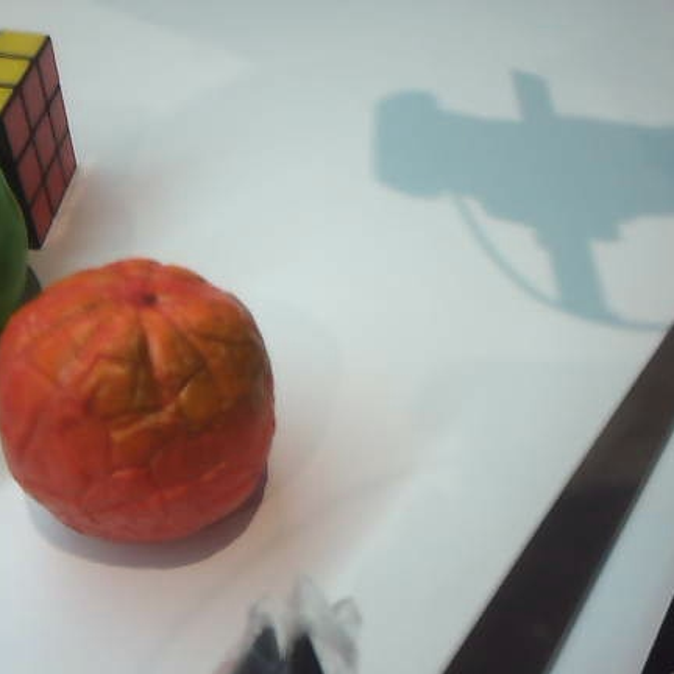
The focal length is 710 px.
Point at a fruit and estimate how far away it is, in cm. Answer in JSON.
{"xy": [134, 386], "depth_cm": 15.9}
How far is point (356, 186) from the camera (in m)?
0.324
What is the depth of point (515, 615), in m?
0.209
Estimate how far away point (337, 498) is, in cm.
22.2
